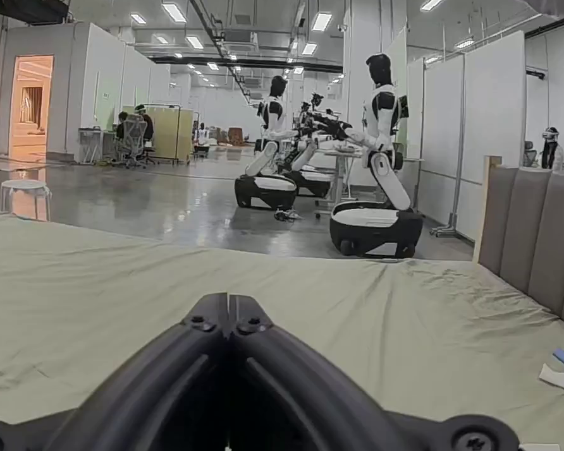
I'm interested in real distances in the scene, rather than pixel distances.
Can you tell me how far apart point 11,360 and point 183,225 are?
10.144 ft

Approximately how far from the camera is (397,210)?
2.768 meters

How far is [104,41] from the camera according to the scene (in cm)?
665.5

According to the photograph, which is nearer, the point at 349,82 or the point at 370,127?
the point at 370,127

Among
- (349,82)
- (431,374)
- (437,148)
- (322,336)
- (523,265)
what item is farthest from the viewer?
(349,82)

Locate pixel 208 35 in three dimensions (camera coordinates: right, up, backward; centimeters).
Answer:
(-168.4, 450.8, -757.7)

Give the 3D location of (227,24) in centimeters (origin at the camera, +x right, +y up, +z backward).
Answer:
(-130.2, 509.2, -810.0)

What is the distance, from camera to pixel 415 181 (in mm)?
4542

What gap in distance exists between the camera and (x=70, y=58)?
617.9 centimetres

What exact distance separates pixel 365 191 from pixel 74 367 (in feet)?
18.027

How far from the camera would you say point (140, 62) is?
771.2cm

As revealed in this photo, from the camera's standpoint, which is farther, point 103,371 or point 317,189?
point 317,189

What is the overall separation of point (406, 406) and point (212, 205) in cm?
409.0

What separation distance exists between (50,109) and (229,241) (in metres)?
6.267

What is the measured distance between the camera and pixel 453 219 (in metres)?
3.507

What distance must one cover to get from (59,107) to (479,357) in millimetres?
8270

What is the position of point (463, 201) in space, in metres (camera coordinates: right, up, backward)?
(1.794, 0.159, -3.305)

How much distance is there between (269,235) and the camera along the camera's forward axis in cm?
334.7

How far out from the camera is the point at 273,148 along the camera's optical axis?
414.5 centimetres

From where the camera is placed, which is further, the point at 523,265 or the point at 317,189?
the point at 317,189

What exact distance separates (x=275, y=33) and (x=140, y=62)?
350.9 centimetres

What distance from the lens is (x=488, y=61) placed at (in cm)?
266.5

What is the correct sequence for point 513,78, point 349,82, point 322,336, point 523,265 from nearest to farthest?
point 322,336 → point 523,265 → point 513,78 → point 349,82
